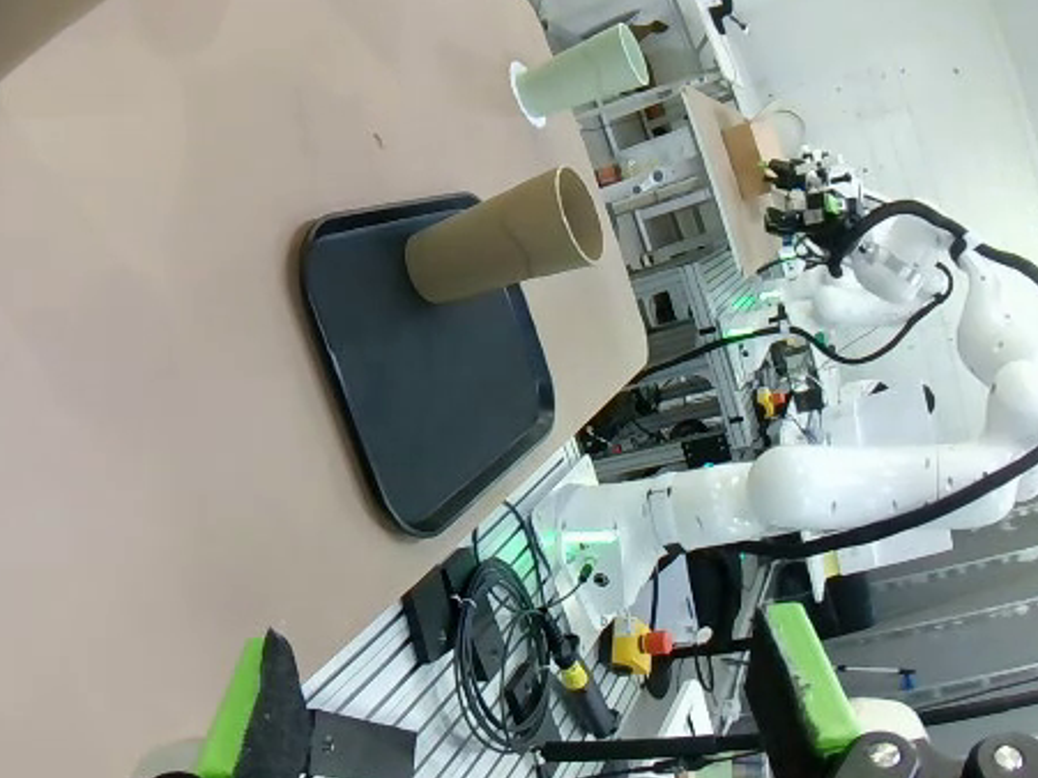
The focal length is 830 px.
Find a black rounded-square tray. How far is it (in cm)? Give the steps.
Position in the image: (445, 397)
Edge pixels: (379, 208), (482, 491)
Size in the image = sqrt((482 - 379)^2 + (491 - 208)^2) = 301 px
Actual size ≈ 26.5 cm
Distance = focal length * actual size / size in the image = 830 * 26.5 / 301 = 73.1 cm
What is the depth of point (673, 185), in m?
2.50
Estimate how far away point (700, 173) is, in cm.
244.7
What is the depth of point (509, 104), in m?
1.01
